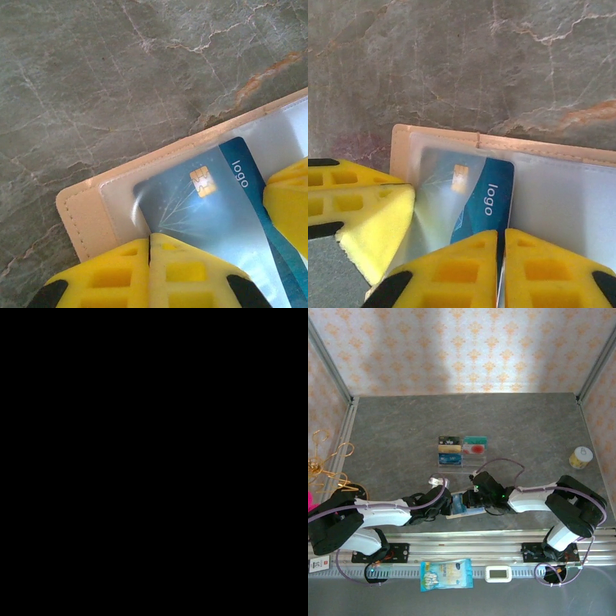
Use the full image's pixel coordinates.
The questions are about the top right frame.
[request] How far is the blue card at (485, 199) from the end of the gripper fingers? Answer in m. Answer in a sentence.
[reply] From the end effector fingertips to the blue card at (485, 199) it is 0.016 meters.
